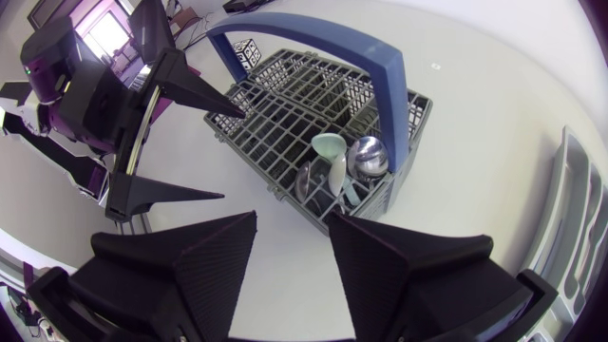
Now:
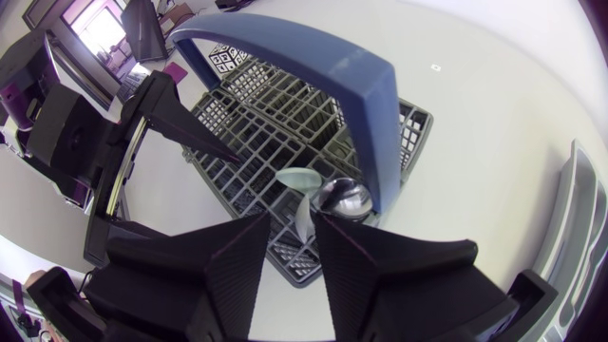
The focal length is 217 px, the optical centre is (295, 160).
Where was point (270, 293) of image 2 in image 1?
[291, 269]
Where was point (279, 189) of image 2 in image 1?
[311, 156]
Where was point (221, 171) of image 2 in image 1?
[256, 146]
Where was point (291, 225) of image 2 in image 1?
[323, 184]
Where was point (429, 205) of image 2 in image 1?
[434, 184]
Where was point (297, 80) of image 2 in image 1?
[319, 73]
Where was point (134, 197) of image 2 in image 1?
hidden
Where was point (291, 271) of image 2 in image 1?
[324, 223]
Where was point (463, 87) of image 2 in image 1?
[460, 82]
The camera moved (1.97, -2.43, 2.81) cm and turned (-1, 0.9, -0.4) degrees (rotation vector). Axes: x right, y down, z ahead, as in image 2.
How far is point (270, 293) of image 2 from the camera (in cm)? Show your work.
Same point in image 1: (291, 269)
Lens distortion: too large to triangulate
Depth by eye ≈ 21.9 cm
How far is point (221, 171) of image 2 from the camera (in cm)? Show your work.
Same point in image 1: (256, 146)
Lens distortion: small
Without the rotation = (256, 146) rotated by (1, -0.9, 0.4) degrees = (253, 142)
Parallax in x = 253 - 221 = 32 px
Pixels from centre = 253 - 295 = -42 px
Depth = (focal length · move right - pixels from centre · move ahead) / parallax = (217 · 1.97 - (-42) · 2.81) / 32 = (427.49 - (-118.02)) / 32 = 545.51 / 32 = 17.0 cm
